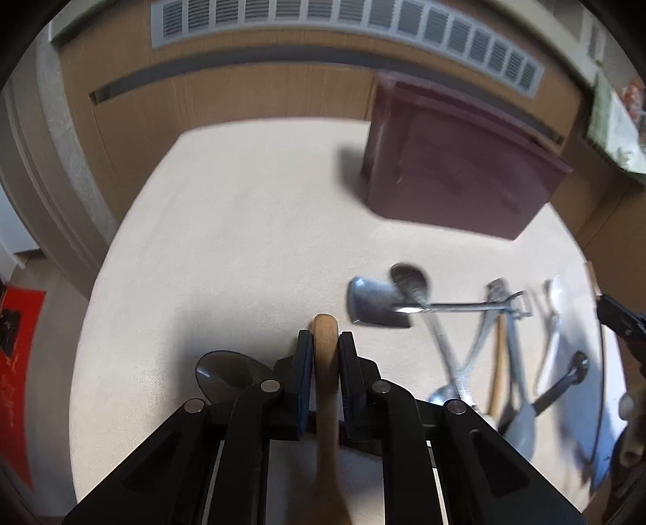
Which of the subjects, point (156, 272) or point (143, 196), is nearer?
point (156, 272)

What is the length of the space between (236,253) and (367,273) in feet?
0.30

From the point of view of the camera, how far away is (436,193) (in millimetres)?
171

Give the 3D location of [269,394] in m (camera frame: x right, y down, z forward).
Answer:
(-0.018, 0.040, 0.073)

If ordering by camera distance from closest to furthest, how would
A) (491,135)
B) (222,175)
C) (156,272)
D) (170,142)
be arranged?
1. (491,135)
2. (156,272)
3. (222,175)
4. (170,142)

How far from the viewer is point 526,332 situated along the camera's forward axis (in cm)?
14.7

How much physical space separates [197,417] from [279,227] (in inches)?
5.68

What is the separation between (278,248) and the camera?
17.0 cm

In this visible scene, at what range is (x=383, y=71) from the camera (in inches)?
9.78

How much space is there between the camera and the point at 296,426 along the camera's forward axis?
0.07m

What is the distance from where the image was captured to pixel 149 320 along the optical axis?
129 mm

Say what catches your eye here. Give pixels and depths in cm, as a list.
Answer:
- wooden spoon [325,363]: 11.0 cm
- metal spatula [373,301]: 15.0 cm

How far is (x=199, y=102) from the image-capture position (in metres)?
0.25

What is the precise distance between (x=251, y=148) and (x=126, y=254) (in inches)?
6.89

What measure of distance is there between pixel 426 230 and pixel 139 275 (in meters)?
0.23

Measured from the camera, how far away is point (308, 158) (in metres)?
0.24

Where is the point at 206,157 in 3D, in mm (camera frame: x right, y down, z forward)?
(-132, -130, 235)
